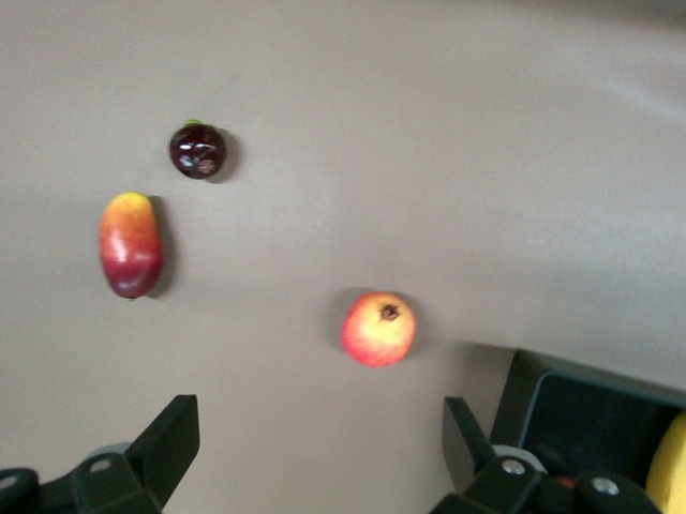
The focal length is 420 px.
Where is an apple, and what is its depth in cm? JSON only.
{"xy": [379, 326], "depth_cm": 40.6}
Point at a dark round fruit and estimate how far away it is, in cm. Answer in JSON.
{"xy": [196, 147], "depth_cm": 44.2}
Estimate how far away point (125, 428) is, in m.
0.528
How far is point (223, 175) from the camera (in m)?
0.489
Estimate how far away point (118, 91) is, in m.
0.496
